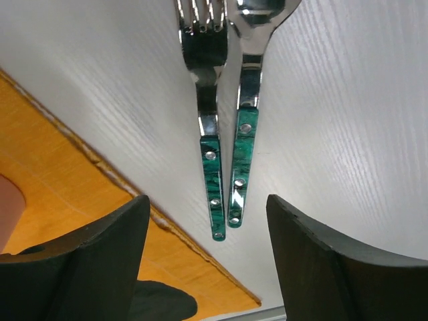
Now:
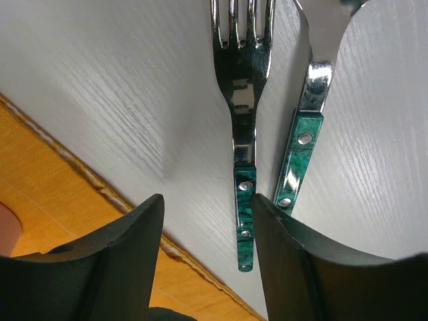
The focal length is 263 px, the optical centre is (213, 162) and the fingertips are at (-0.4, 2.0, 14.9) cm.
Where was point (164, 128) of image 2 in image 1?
[150, 106]
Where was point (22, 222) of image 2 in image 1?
[26, 197]
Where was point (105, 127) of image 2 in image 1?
[99, 106]
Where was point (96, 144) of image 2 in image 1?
[92, 121]
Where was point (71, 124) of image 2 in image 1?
[70, 103]
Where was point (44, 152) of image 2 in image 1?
[47, 128]
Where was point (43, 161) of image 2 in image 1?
[45, 137]
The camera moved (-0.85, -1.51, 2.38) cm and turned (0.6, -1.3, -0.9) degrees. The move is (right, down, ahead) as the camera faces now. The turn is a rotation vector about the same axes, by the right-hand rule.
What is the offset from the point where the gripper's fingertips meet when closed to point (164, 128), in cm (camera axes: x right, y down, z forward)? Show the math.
In image 1: (150, 106)
Lens distortion: small
Without the rotation = (150, 106) rotated by (-0.6, 1.3, 0.9) degrees = (157, 108)
Disparity in y = 108 − 128 = -20 px
Pixels from centre = 108 − 162 = -54 px
Depth = (focal length × move down − pixels from centre × move ahead) ÷ disparity = (263 × (-1.51) − (-54) × 2.38) ÷ (-20) = (-397.13 − (-128.52)) ÷ (-20) = -268.61 ÷ (-20) = 13.4 cm
Right of the camera = (x − centre x) × depth ÷ focal length = (164 − 213) × 13.4 ÷ 263 = -2.5 cm
Down from the camera = (y − centre y) × depth ÷ focal length = (128 − 162) × 13.4 ÷ 263 = -1.7 cm
Offset = (right, down, depth) − fingertips = (-2.5, -1.7, 13.4) − (-0.4, 2.0, 14.9) = (-2.1, -3.7, -1.5) cm
Would the fingertips close on that exact spot? no
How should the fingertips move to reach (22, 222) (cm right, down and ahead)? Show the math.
In image 1: (26, 197)
Lens distortion: small
Without the rotation = (26, 197) rotated by (-0.6, 1.3, 0.9) degrees = (34, 196)
Disparity in y = 196 − 222 = -26 px
Pixels from centre = 196 − 162 = 34 px
Depth = (focal length × move down − pixels from centre × move ahead) ÷ disparity = (263 × (-1.51) − 34 × 2.38) ÷ (-26) = (-397.13 − 80.92) ÷ (-26) = -478.05 ÷ (-26) = 18.4 cm
Right of the camera ≈ -13.6 cm
Down from the camera ≈ 4.2 cm
Offset = (right, down, depth) − fingertips = (-13.6, 4.2, 18.4) − (-0.4, 2.0, 14.9) = (-13.2, 2.2, 3.5) cm
Would the fingertips close on that exact spot? no
